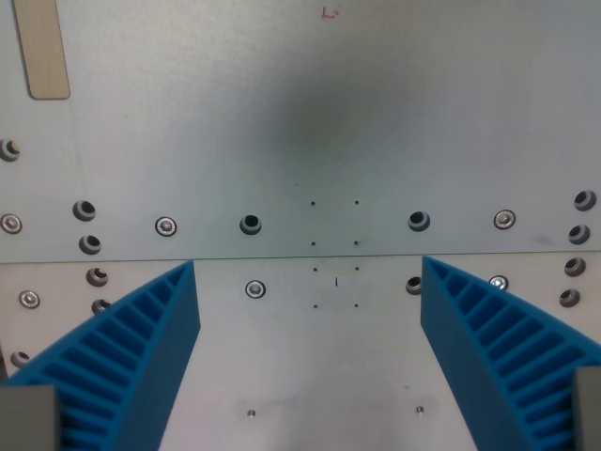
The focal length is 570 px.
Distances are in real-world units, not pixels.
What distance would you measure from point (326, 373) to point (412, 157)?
165mm

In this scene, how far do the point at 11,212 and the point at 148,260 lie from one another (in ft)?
0.280

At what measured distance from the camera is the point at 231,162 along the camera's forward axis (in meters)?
0.342

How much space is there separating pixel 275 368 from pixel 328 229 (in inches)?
4.38

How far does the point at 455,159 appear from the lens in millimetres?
343

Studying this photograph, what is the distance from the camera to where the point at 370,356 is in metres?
0.399

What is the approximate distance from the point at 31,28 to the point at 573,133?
1.022ft

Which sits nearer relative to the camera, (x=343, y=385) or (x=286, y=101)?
(x=286, y=101)

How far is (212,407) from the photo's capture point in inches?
16.12

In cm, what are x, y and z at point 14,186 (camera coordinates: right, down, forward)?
(-17.3, -2.7, 34.2)

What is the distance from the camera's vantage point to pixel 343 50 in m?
0.317

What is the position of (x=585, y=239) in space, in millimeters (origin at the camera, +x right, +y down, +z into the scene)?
(178, 5, 361)

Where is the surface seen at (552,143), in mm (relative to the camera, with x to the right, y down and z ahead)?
(148, -52, 340)

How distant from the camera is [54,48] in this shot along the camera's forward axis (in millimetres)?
313

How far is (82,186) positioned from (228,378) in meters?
0.164

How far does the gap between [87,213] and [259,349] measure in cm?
14.5

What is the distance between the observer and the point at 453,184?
0.350 metres

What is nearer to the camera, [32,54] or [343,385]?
[32,54]

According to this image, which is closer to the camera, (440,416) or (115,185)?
(115,185)

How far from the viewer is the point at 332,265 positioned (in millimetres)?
371

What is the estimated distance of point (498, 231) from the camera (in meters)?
0.362
